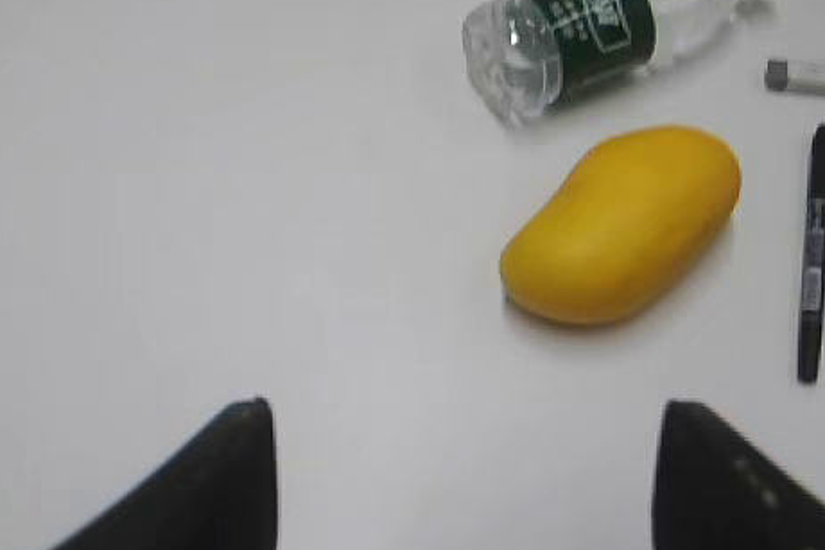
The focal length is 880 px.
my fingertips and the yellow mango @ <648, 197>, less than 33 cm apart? Yes
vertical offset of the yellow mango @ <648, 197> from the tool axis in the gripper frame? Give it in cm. In the gripper frame, the vertical correction needed to align with the yellow mango @ <648, 197> is 4.1 cm down.
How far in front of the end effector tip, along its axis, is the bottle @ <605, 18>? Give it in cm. Roughly 32.4 cm.
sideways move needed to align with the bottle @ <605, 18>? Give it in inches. 2.8 in right to line up with the bottle @ <605, 18>.
